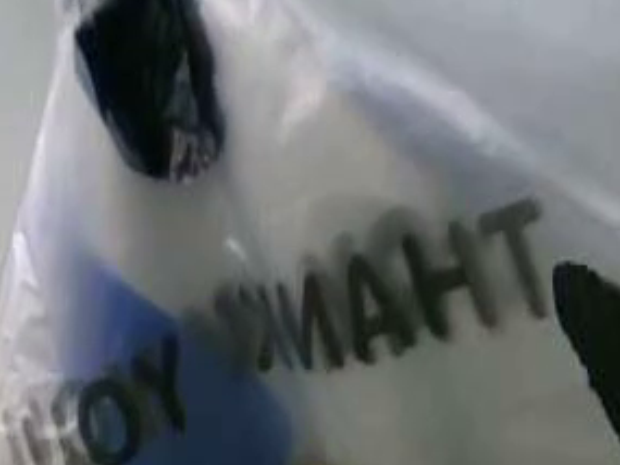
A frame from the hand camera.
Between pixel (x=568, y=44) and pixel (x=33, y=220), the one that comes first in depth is pixel (x=568, y=44).
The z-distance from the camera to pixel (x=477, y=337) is 245 millimetres.
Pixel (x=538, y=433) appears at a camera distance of 246 millimetres.
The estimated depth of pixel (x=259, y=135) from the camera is 265 millimetres.
